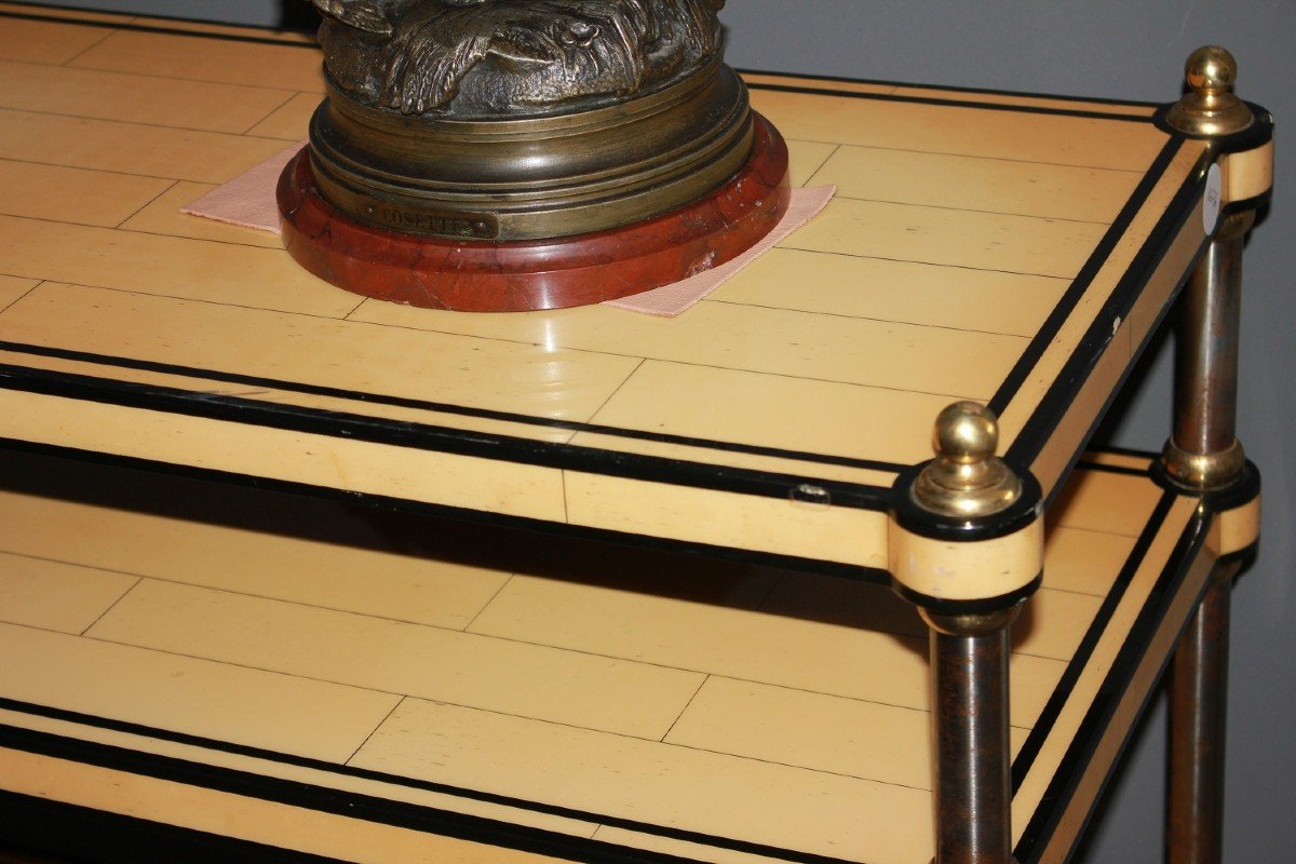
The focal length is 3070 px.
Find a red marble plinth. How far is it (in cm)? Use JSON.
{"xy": [534, 259], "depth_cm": 124.0}
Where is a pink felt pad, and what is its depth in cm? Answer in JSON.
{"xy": [653, 302], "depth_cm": 124.7}
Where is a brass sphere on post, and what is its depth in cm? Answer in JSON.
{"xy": [966, 466], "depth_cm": 107.4}
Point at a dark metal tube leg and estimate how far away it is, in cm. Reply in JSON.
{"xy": [1207, 367], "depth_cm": 139.4}
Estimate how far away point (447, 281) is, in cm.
124.6
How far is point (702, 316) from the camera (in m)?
1.238
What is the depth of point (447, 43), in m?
1.219
